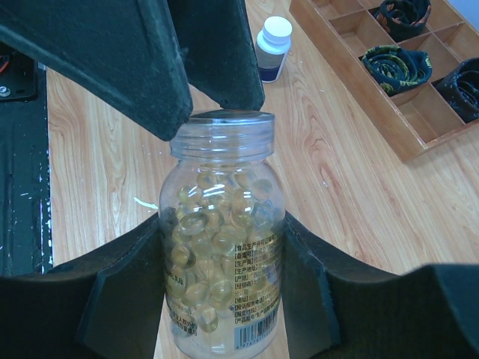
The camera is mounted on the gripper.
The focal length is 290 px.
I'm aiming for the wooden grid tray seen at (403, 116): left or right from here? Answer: right
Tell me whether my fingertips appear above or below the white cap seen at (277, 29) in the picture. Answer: below
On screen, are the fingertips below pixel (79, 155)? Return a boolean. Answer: true
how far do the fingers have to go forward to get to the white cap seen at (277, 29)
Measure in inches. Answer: 12.8 inches
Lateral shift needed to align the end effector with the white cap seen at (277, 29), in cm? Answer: right 6.0 centimetres
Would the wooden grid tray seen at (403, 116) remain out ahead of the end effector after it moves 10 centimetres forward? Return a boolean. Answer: true
